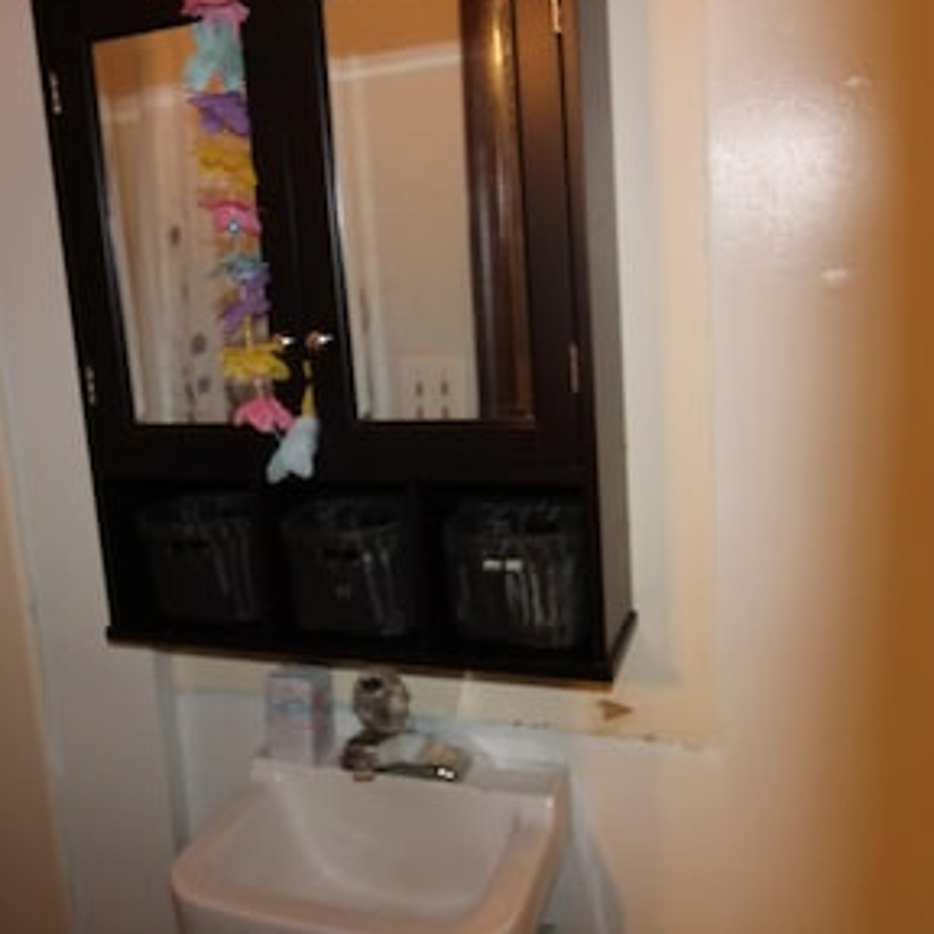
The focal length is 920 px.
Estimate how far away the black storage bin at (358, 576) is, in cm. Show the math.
Endpoints: (355, 495), (355, 639)
Real size ≈ 16.7 cm
Size in the image = 639 - 495 = 144 px
Distance = focal length · real size / size in the image = 920 · 16.7 / 144 = 106.7 cm
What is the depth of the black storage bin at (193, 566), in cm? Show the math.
Endpoints: (201, 492), (202, 625)
Real size ≈ 16.4 cm
Size in the image = √((202 - 201)² + (625 - 492)²) = 133 px
Distance = focal length · real size / size in the image = 920 · 16.4 / 133 = 113.4 cm
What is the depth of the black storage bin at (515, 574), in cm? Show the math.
Endpoints: (515, 498), (515, 647)
Real size ≈ 16.3 cm
Size in the image = 647 - 498 = 149 px
Distance = focal length · real size / size in the image = 920 · 16.3 / 149 = 100.6 cm
